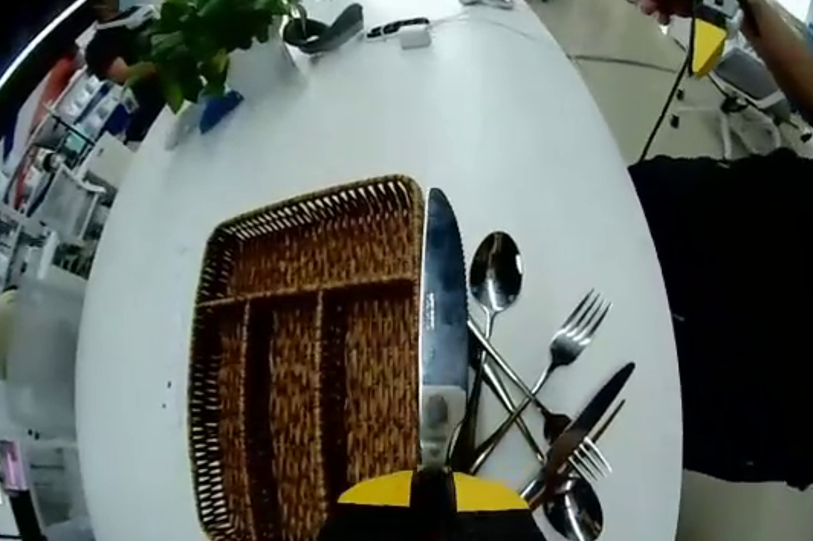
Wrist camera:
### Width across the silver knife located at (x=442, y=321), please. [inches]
0.6 in

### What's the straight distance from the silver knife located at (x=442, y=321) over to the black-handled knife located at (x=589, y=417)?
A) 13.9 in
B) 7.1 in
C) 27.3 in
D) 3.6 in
B

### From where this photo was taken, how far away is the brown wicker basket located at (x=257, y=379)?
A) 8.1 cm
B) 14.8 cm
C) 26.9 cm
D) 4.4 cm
C

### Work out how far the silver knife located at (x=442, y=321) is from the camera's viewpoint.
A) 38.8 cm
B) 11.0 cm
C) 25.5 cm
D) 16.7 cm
B

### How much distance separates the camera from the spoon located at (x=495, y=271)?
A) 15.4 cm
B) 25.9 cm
B

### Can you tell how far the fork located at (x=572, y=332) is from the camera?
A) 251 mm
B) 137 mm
A

